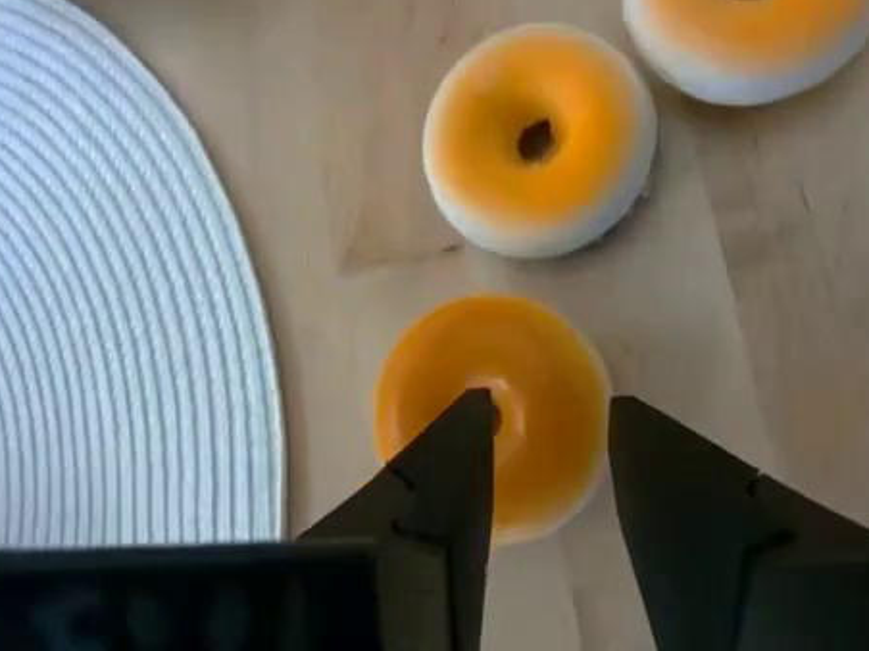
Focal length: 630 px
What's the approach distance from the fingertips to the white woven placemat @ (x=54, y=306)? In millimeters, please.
75 millimeters from the fingertips.
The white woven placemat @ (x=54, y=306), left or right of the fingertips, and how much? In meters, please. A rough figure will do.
That's 0.14 meters left.
